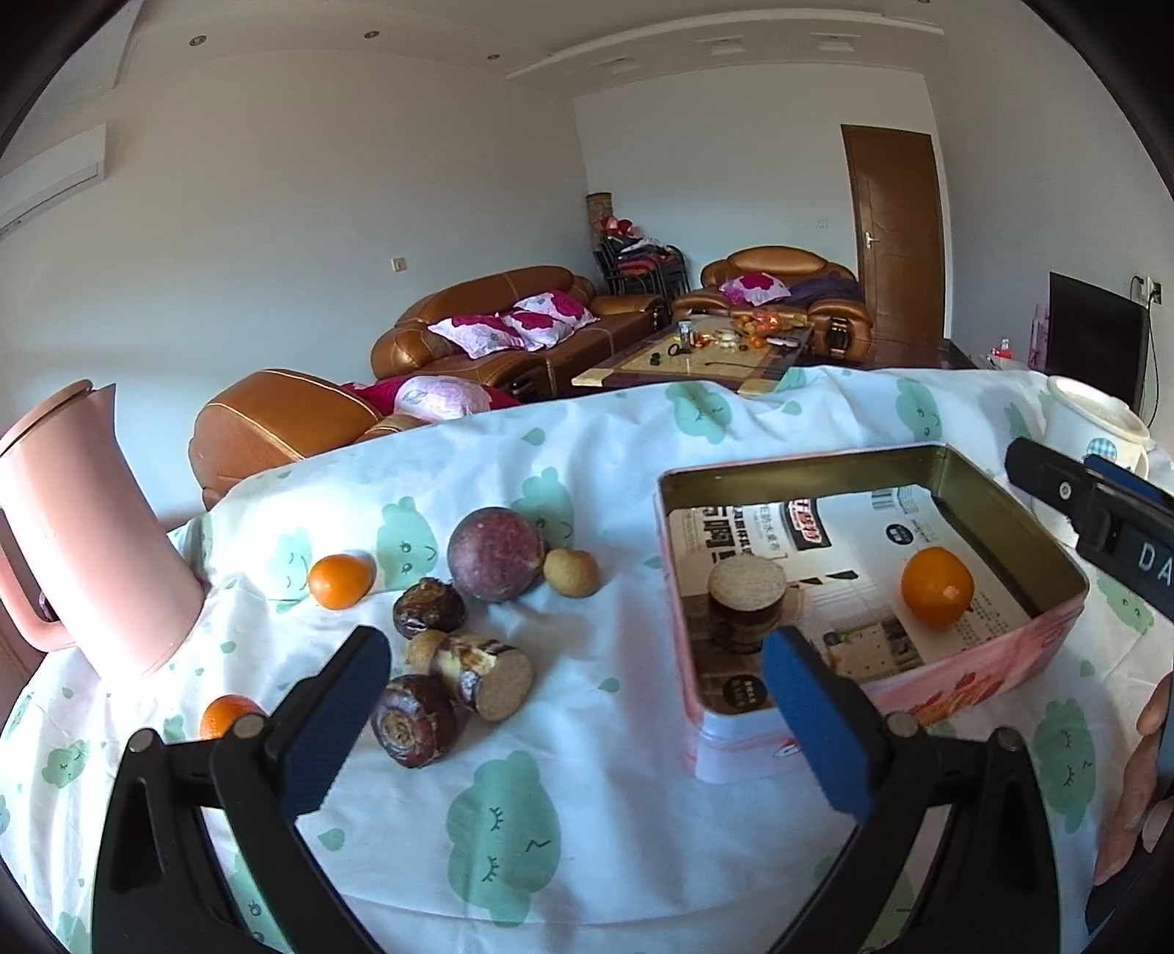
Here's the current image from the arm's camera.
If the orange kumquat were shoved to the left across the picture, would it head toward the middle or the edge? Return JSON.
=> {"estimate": "the middle"}
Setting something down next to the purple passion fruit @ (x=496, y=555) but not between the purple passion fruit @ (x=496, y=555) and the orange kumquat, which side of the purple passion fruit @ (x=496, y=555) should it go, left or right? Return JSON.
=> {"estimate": "left"}
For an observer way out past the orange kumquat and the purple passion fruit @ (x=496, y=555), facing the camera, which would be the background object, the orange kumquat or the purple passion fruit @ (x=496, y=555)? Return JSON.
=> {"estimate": "the orange kumquat"}
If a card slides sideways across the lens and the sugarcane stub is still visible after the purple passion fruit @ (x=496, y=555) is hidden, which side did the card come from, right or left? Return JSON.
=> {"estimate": "left"}
